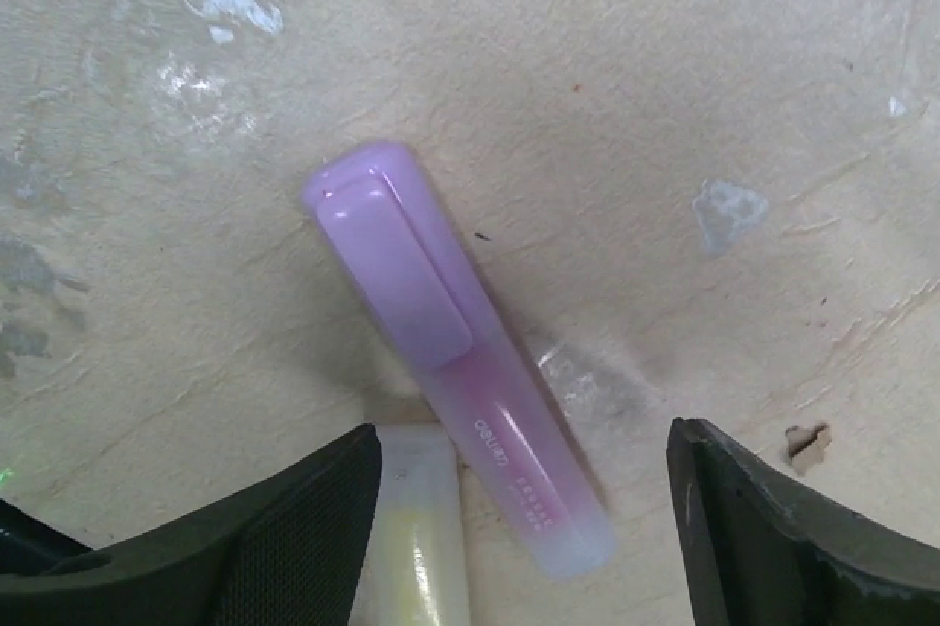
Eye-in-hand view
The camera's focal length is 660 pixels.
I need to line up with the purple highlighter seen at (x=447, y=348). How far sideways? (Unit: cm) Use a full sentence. For the fingers to line up with the purple highlighter seen at (x=447, y=348), the hand should shift 1.8 cm left.
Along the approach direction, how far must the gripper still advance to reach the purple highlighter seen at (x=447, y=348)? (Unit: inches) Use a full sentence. Measured along the approach axis, the fingertips are short of the purple highlighter seen at (x=447, y=348) by 0.3 in.
